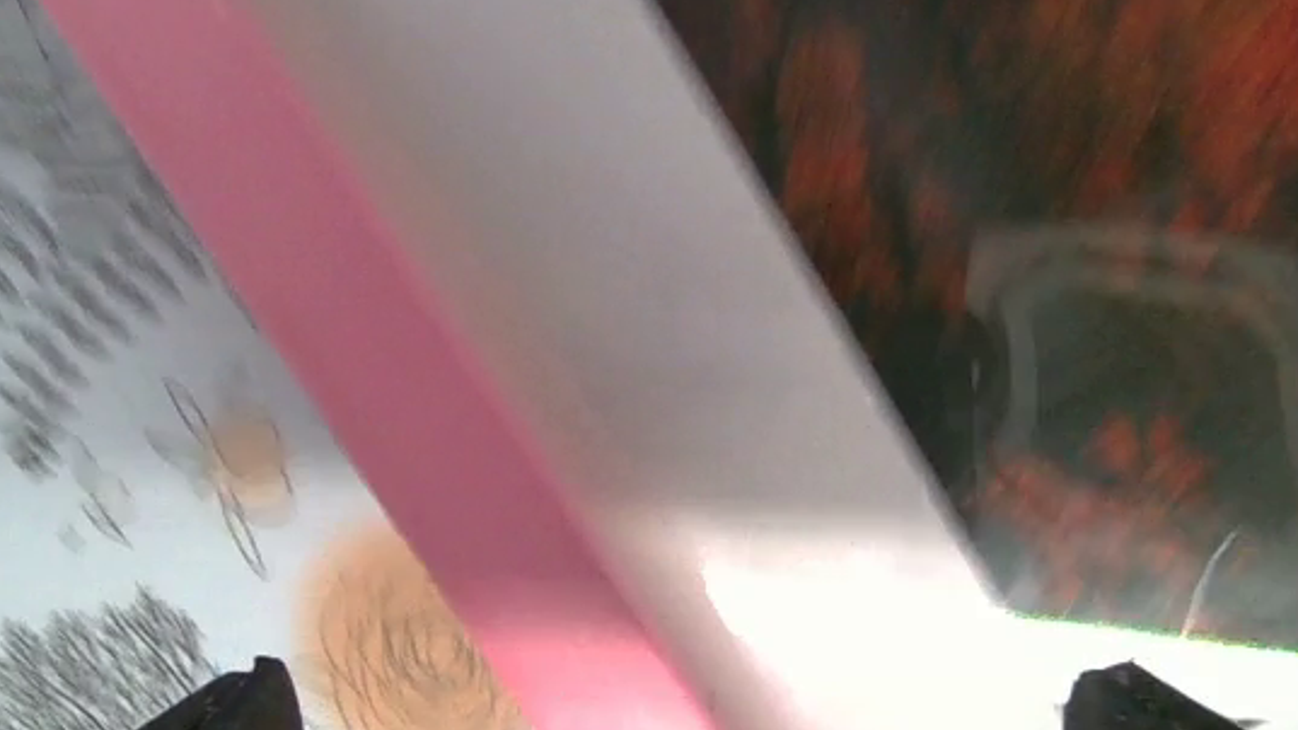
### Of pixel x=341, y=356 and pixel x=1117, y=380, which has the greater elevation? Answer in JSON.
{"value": "pixel x=341, y=356"}

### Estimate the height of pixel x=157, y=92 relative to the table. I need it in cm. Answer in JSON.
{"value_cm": 2.6}

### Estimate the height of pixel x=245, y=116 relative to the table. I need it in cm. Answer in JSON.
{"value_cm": 2.6}

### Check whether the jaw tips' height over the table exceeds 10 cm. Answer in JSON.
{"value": false}

